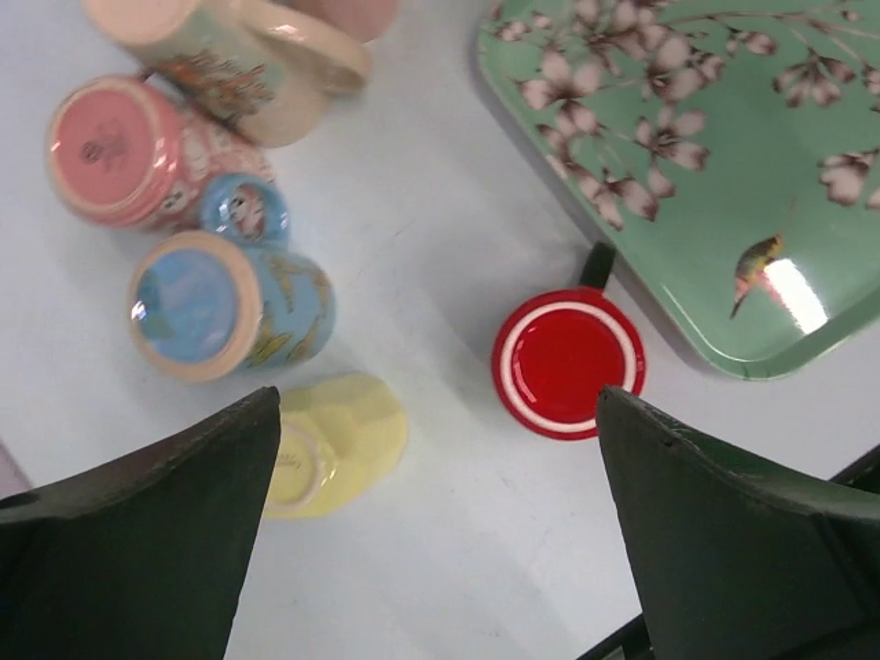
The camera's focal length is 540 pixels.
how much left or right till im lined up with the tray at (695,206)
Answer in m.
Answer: right: 0.164 m
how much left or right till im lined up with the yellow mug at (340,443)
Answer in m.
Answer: left: 0.054 m
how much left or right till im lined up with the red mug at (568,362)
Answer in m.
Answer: right: 0.068 m
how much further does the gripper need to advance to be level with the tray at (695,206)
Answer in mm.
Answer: around 201 mm
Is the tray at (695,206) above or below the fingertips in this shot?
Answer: above
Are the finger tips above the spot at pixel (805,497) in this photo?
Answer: yes
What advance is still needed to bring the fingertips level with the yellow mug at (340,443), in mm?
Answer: around 58 mm
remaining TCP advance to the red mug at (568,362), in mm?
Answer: around 88 mm
